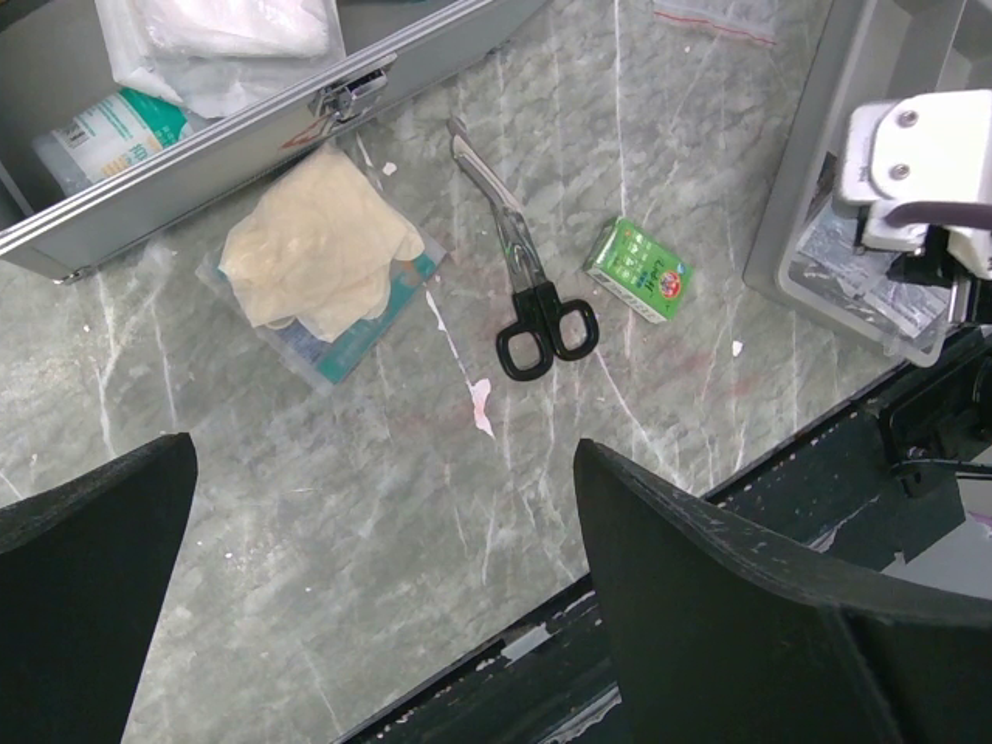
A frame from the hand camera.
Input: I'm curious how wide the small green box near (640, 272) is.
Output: Measured across, the small green box near (640, 272) comes to 1.5 inches.
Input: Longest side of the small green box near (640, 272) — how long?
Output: The longest side of the small green box near (640, 272) is approximately 2.3 inches.
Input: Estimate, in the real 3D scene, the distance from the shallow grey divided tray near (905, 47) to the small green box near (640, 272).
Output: Measured point to point, the shallow grey divided tray near (905, 47) and the small green box near (640, 272) are 10.7 inches apart.
